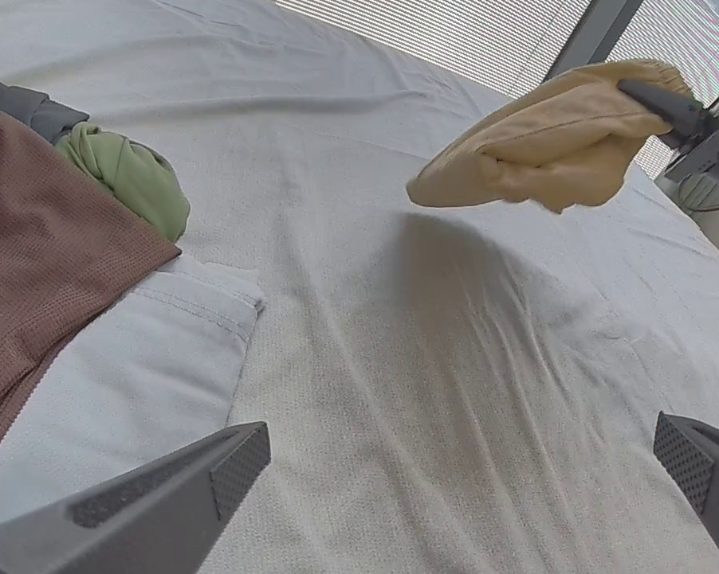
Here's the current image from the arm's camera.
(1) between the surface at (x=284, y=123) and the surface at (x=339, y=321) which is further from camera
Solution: The surface at (x=284, y=123).
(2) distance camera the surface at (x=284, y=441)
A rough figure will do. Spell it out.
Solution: Twenty-six centimetres.
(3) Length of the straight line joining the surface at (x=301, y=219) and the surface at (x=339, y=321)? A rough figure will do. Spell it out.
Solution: Twelve centimetres.
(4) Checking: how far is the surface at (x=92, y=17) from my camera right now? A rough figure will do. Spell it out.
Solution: Fifty centimetres.
